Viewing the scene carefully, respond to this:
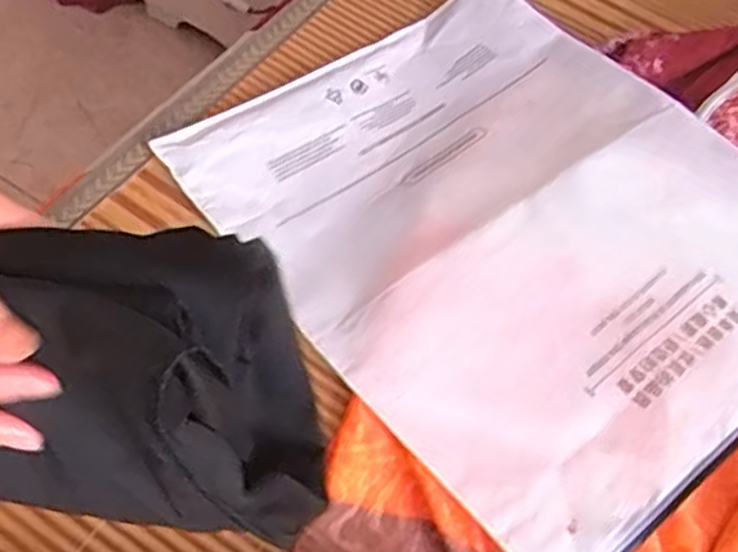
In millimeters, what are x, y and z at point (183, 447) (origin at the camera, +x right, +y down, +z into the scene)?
(-60, 55, 252)

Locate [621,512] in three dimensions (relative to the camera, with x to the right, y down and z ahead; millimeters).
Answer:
(145, 136, 455)

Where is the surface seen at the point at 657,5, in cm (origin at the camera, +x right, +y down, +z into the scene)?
(30.4, -28.5, 85.1)

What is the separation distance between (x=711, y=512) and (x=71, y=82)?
3.570 feet

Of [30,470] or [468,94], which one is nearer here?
[30,470]

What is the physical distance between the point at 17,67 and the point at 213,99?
74.8 cm

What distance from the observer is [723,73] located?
2.136ft

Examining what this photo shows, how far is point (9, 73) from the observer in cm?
122.3

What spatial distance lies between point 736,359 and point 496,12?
0.362 meters

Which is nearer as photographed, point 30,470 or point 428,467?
point 30,470

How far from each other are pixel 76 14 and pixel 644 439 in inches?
45.23

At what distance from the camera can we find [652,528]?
459 mm

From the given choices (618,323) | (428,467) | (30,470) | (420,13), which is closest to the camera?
(30,470)

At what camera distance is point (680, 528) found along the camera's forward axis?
46.1 cm

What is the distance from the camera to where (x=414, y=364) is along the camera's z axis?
1.645 feet

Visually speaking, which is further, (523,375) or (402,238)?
(402,238)

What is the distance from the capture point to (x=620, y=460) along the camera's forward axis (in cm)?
47.1

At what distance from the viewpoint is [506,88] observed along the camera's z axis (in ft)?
2.154

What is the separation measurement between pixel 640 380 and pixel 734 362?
0.062 meters

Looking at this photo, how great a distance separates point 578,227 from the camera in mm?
552

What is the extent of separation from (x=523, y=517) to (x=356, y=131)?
0.325 metres

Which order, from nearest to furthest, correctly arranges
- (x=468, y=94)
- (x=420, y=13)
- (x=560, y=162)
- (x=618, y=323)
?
1. (x=618, y=323)
2. (x=560, y=162)
3. (x=468, y=94)
4. (x=420, y=13)

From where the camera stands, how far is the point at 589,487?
0.462 metres
